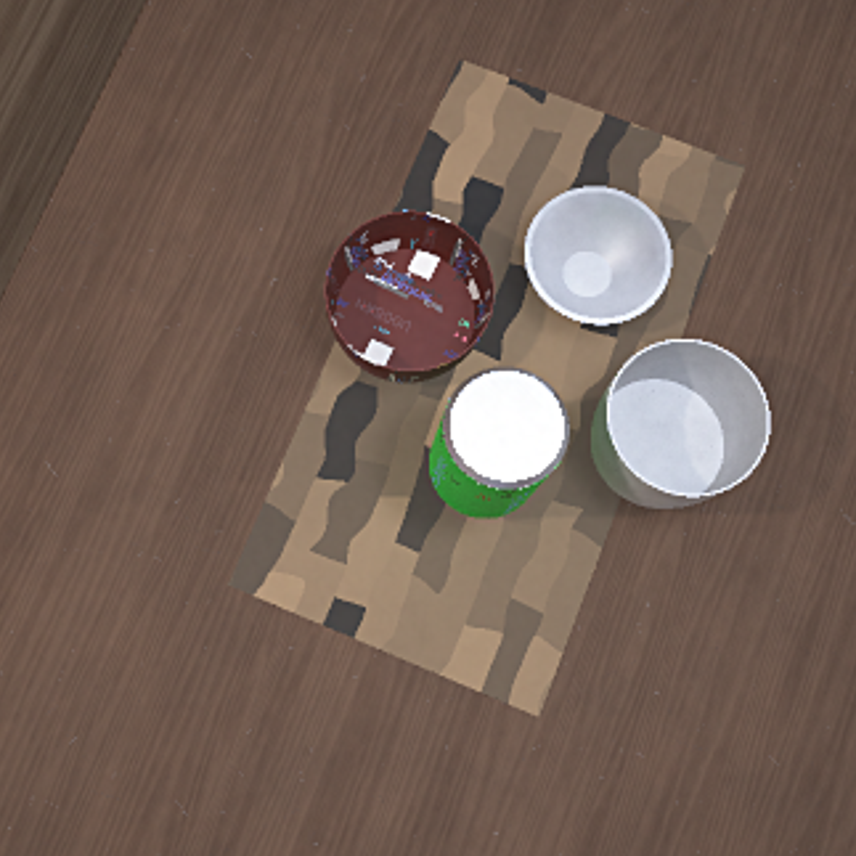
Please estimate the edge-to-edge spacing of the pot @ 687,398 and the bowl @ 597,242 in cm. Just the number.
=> 2.9
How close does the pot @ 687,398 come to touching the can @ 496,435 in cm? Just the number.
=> 3.2
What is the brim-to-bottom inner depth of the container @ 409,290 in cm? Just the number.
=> 4.7
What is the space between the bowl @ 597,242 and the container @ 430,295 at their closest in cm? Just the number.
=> 2.6
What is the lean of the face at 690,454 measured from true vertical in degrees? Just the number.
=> 90
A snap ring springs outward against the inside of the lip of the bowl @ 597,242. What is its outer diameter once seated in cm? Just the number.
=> 9.0
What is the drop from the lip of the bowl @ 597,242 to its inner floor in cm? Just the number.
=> 3.5
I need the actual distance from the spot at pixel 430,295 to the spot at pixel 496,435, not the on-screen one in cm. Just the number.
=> 16.9
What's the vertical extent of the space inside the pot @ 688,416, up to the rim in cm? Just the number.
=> 6.8
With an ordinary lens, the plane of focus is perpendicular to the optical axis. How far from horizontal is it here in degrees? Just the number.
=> 15
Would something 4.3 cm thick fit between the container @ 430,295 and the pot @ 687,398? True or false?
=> true
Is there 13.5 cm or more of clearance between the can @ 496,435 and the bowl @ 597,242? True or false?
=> false
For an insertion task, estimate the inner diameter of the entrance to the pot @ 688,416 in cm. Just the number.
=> 9.8
